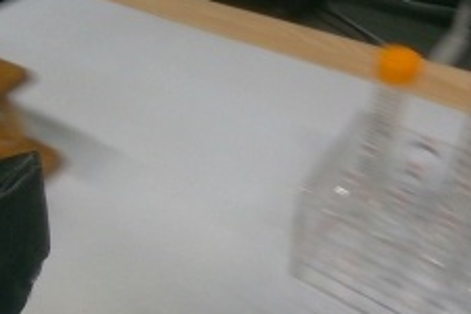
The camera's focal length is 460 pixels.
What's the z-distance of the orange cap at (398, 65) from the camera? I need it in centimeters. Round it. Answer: roughly 21 centimeters
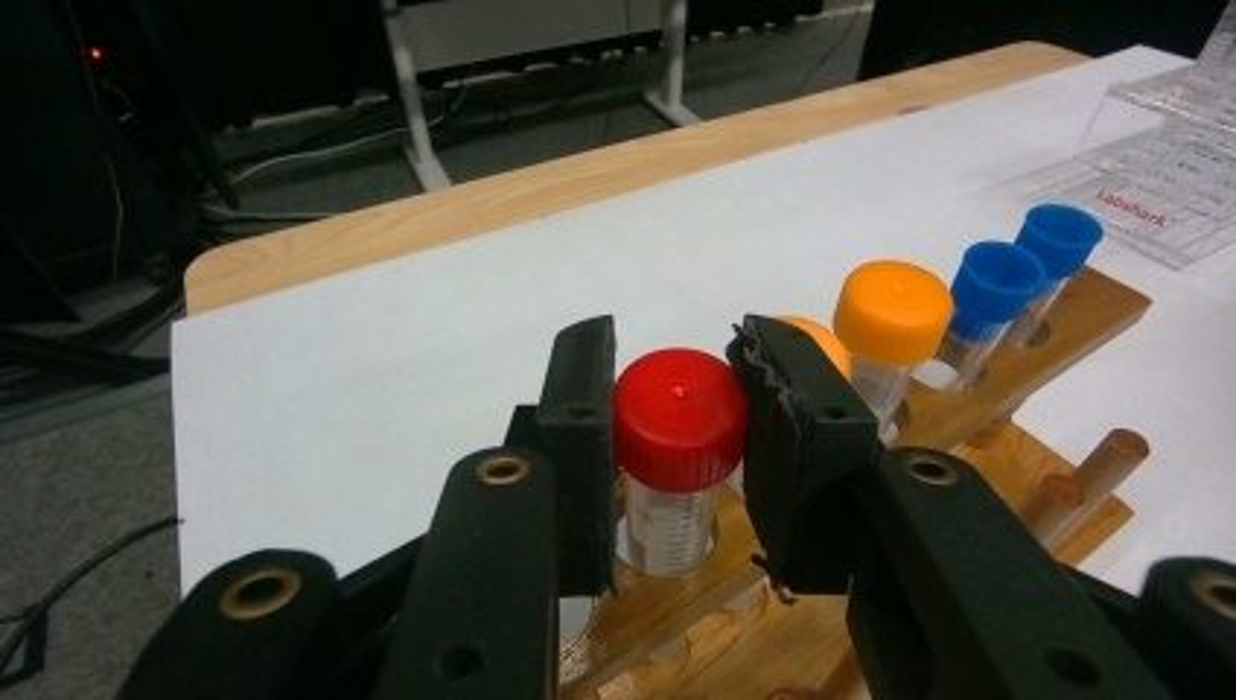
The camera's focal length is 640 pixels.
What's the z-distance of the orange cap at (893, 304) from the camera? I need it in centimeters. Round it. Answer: roughly 12 centimeters
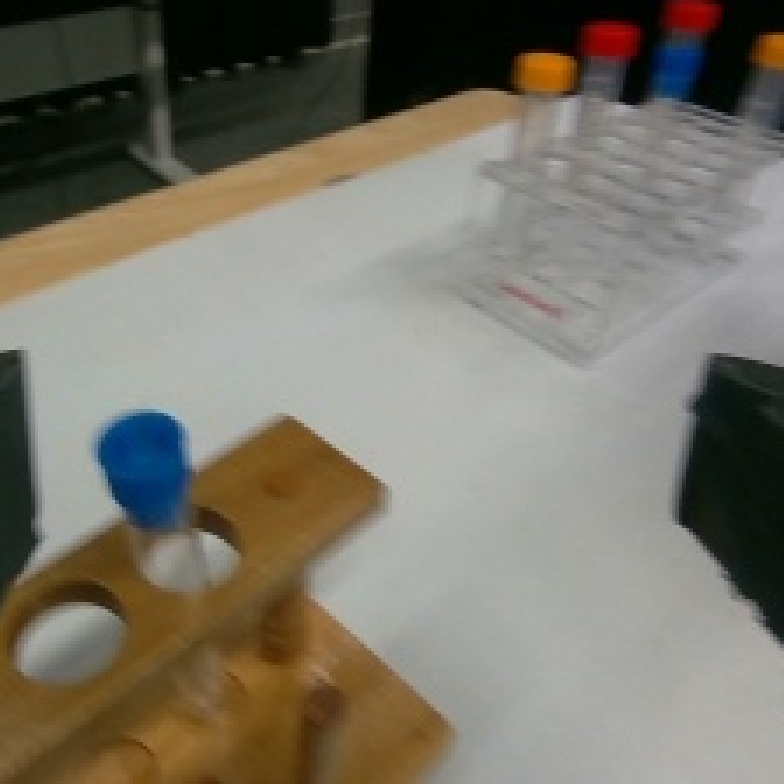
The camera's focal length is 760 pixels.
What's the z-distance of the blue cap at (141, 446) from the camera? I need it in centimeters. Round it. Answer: roughly 14 centimeters
